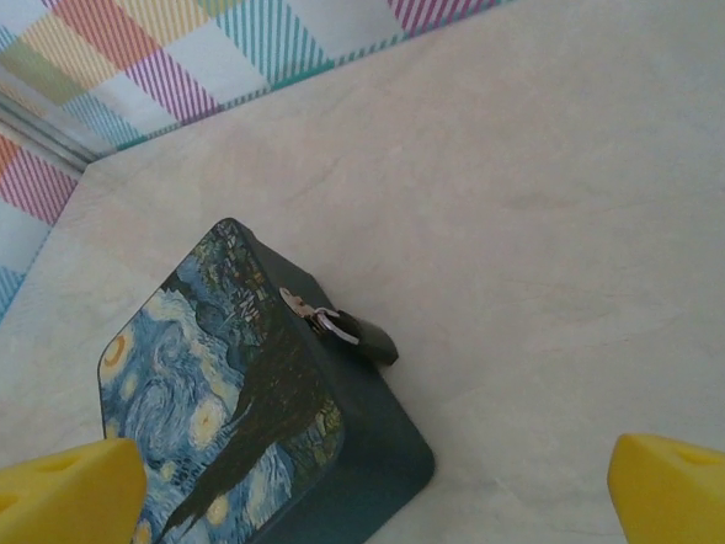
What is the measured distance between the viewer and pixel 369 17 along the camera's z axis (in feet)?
1.408

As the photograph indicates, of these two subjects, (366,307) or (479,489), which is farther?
(366,307)

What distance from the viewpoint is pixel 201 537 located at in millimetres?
189

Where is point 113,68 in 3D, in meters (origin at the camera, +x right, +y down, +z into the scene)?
(-0.297, -0.244, 0.580)

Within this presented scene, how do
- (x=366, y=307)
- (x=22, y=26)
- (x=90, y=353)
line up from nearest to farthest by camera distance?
(x=366, y=307) → (x=90, y=353) → (x=22, y=26)

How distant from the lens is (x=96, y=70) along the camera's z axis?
0.593 m

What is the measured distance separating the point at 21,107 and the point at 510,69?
0.717 metres

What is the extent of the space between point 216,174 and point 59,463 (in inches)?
17.58

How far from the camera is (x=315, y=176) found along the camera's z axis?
0.395 metres

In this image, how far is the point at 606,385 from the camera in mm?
204

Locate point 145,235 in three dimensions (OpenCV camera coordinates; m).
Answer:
(-0.233, -0.039, 0.520)

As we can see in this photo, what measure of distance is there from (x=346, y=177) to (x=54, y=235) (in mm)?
526

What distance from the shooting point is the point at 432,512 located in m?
0.220

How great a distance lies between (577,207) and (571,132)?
0.053 meters

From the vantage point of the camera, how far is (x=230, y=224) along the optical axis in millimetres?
278

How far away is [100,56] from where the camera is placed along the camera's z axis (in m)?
0.567

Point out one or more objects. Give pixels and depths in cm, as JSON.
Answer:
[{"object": "padlock", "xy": [376, 340], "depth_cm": 26.3}]

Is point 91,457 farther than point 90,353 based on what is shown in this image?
No
